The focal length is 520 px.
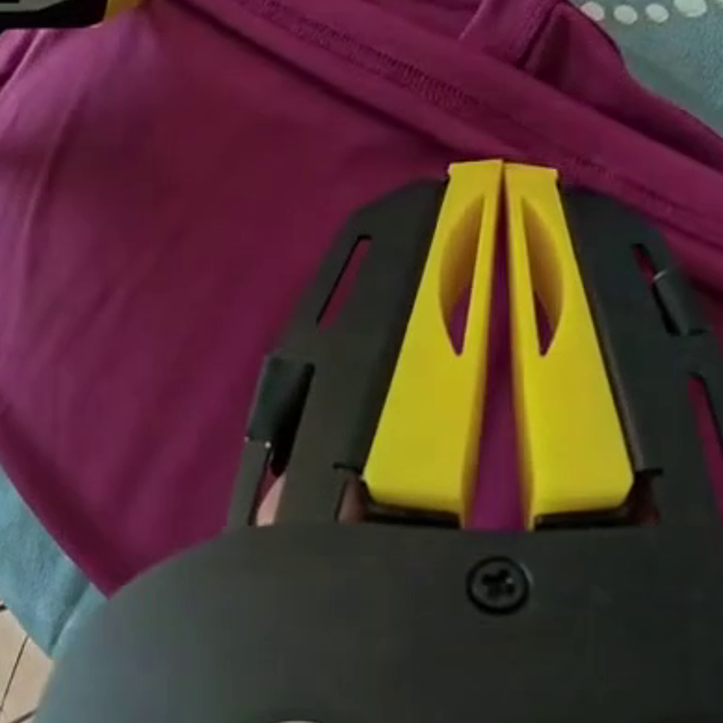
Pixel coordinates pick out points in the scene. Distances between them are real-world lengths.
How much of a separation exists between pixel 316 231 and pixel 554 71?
4.60 inches

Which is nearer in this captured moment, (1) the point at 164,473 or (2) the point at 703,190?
(2) the point at 703,190

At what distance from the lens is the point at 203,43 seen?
22.9 centimetres

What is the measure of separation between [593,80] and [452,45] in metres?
0.061

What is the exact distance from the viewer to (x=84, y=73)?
0.254 meters

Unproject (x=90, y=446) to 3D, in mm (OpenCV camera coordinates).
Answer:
(-135, 49, 255)

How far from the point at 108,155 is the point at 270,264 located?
115 millimetres

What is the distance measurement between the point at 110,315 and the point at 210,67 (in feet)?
0.422

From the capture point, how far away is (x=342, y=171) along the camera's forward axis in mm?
209

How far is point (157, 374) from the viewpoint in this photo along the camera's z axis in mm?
241

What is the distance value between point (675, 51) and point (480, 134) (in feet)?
0.327

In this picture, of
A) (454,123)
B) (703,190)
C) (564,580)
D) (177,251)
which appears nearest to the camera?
(564,580)

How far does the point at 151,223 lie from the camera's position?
23.9 cm

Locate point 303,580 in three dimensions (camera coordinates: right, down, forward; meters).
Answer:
(-0.007, 0.024, 0.058)

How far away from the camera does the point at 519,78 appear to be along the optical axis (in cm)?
16.9

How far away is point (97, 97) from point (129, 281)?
10.6cm

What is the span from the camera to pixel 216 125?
0.745 feet

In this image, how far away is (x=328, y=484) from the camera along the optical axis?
7.2 cm

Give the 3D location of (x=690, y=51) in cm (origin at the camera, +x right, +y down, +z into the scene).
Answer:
(14.0, -12.7, 16.3)

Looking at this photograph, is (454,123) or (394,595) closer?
(394,595)

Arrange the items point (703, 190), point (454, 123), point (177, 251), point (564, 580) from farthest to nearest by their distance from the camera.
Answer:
point (177, 251) → point (454, 123) → point (703, 190) → point (564, 580)

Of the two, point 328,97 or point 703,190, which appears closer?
point 703,190

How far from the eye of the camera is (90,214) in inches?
9.90
